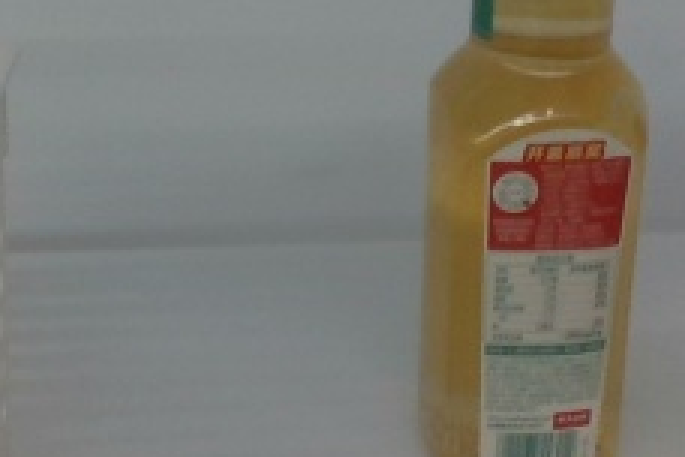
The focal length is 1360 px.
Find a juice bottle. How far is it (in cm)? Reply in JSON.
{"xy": [539, 127], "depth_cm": 38.3}
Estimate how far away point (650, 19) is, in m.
0.61
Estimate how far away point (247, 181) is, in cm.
64.4
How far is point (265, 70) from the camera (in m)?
0.62
